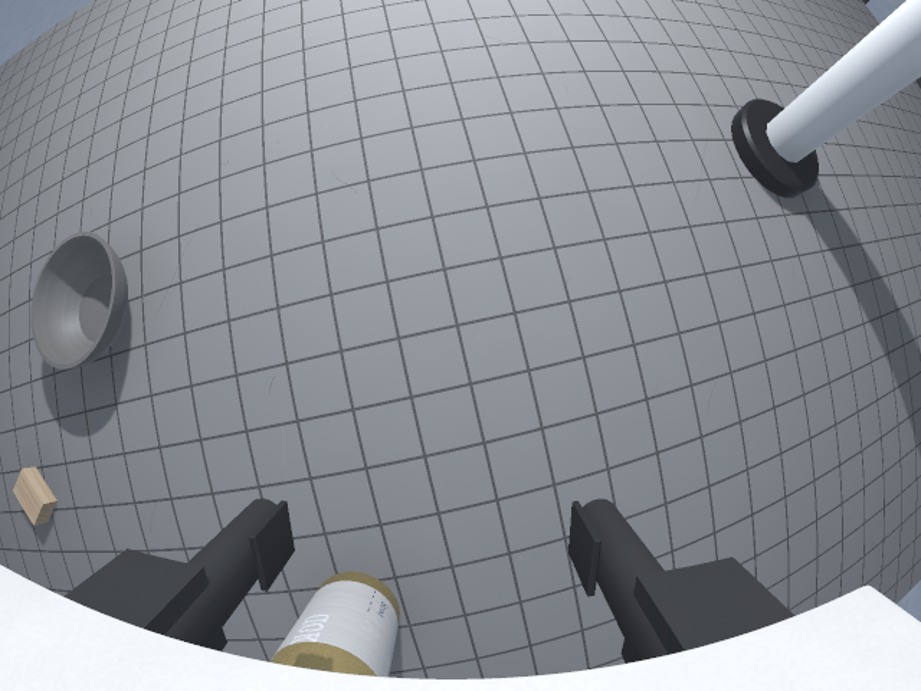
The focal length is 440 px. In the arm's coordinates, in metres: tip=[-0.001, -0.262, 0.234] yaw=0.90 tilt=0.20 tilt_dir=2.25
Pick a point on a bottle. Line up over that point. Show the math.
Bottle: pixel (344, 628)
Going straight down, the gripper lands at: (435, 460)
Error right in the image ≈ -0.042 m
Error up in the image ≈ -0.072 m
Image right, in the arm's axes = (cos(yaw), sin(yaw)) = (cos(0.90), sin(0.90)) = (0.622, 0.783)
Image up, in the arm's axes = (-sin(yaw), cos(yaw)) = (-0.783, 0.622)
Move = error right · image right + error up · image up = -0.042 · (0.622, 0.783) + (-0.072) · (-0.783, 0.622) = (0.030, -0.078) m
New position = tip + move = (-0.001, -0.262) + (0.030, -0.078) = (0.029, -0.340) m
Distance to move = √(0.030² + (-0.078)²) = 0.084 m
Already lined up (within 0.02 m)? 0.084 ≥ 0.02, so no
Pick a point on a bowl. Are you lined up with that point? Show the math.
Bowl: pixel (78, 301)
Going straight down, the gripper lands at: (435, 460)
Error right in the image ≈ -0.273 m
Error up in the image ≈ 0.101 m
Image right, in the arm's axes = (cos(yaw), sin(yaw)) = (cos(0.90), sin(0.90)) = (0.622, 0.783)
Image up, in the arm's axes = (-sin(yaw), cos(yaw)) = (-0.783, 0.622)
Move = error right · image right + error up · image up = -0.273 · (0.622, 0.783) + 0.101 · (-0.783, 0.622) = (-0.249, -0.151) m
New position = tip + move = (-0.001, -0.262) + (-0.249, -0.151) = (-0.250, -0.413) m
Distance to move = √((-0.249)² + (-0.151)²) = 0.291 m
Lined up (within 0.02 m)? 0.291 ≥ 0.02, so no
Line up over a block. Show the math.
Block: pixel (35, 495)
Going straight down, the gripper lands at: (435, 460)
Error right in the image ≈ -0.315 m
Error up in the image ≈ -0.050 m
Image right, in the arm's axes = (cos(yaw), sin(yaw)) = (cos(0.90), sin(0.90)) = (0.622, 0.783)
Image up, in the arm's axes = (-sin(yaw), cos(yaw)) = (-0.783, 0.622)
Move = error right · image right + error up · image up = -0.315 · (0.622, 0.783) + (-0.050) · (-0.783, 0.622) = (-0.157, -0.278) m
New position = tip + move = (-0.001, -0.262) + (-0.157, -0.278) = (-0.158, -0.540) m
Distance to move = √((-0.157)² + (-0.278)²) = 0.319 m
Already lined up (within 0.02 m)? 0.319 ≥ 0.02, so no
